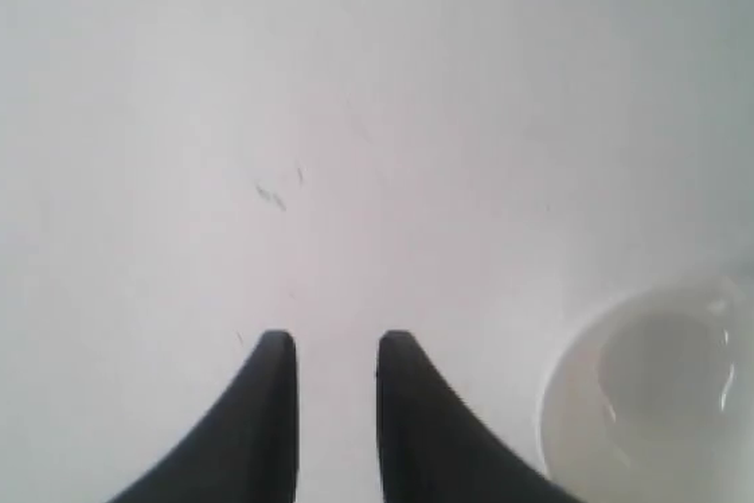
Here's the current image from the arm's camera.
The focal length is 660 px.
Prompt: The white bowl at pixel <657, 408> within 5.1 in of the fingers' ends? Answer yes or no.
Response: no

